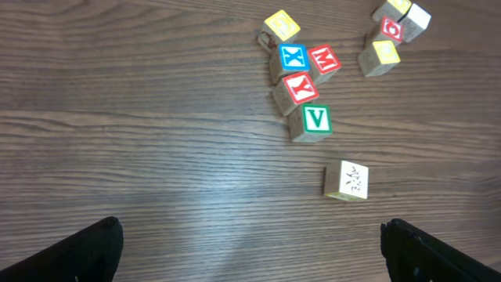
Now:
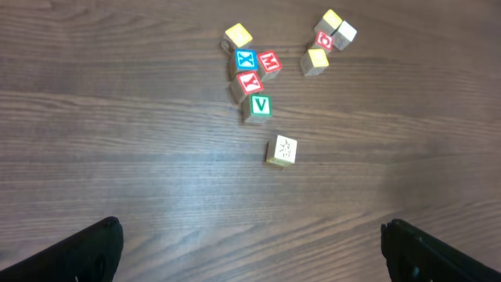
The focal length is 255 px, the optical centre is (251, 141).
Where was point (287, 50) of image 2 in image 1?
[341, 44]
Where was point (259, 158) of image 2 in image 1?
[314, 191]
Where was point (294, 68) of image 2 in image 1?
[351, 67]
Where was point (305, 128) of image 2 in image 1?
[371, 147]
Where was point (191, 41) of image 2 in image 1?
[219, 35]
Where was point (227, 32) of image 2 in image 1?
[267, 22]
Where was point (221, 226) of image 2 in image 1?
out of view
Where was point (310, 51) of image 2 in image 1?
[375, 43]
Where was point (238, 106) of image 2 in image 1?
[283, 120]
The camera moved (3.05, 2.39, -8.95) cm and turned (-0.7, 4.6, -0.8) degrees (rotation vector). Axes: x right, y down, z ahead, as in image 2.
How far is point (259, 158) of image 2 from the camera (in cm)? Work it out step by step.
Same point in image 1: (314, 191)
Lens distortion: small
Corrected for the turn = (314, 191) rotated by (0.7, -4.6, 0.8) degrees = (292, 188)
Shift in x = 292 - 259 = 33 px
Pixels from centre = 292 - 251 = 41 px
Depth = (focal length × move right - pixels from centre × move ahead) / shift = (255 × 3.05 - 41 × (-8.95)) / 33 = (777.75 - (-366.95)) / 33 = 1144.7 / 33 = 34.7 cm
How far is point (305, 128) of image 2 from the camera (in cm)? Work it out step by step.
Same point in image 1: (371, 147)
Lens distortion: small
Corrected for the turn = (371, 147) rotated by (0.7, -4.6, 0.8) degrees = (347, 145)
Shift in x = 347 - 305 = 42 px
Pixels from centre = 347 - 251 = 96 px
Depth = (focal length × move right - pixels from centre × move ahead) / shift = (255 × 3.05 - 96 × (-8.95)) / 42 = (777.75 - (-859.2)) / 42 = 1636.95 / 42 = 39.0 cm
